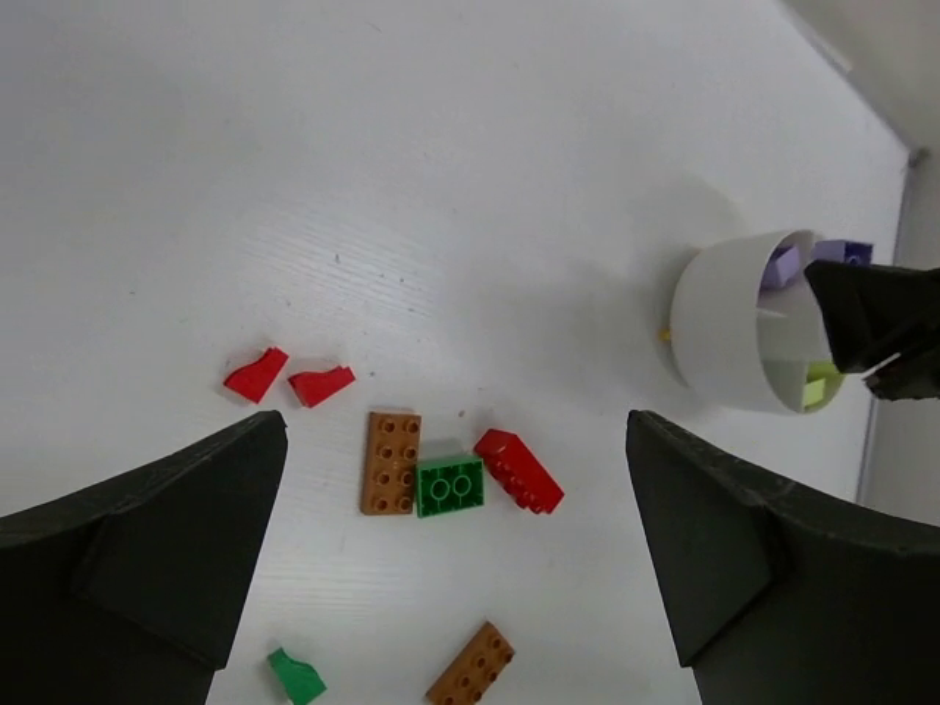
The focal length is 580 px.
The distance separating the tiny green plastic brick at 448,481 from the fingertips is 0.227 m.
